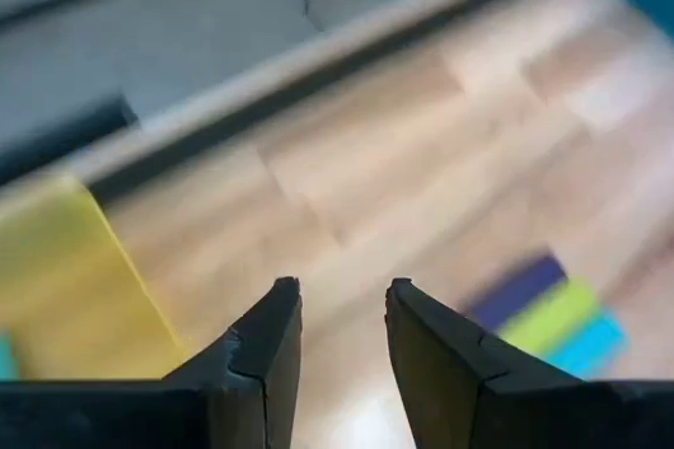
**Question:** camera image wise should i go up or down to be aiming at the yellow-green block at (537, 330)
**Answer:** down

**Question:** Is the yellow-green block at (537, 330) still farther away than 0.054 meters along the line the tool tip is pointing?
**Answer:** yes

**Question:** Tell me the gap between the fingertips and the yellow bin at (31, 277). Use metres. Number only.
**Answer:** 0.213

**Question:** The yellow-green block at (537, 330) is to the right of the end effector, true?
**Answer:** yes

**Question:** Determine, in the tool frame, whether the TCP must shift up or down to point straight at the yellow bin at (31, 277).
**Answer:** down

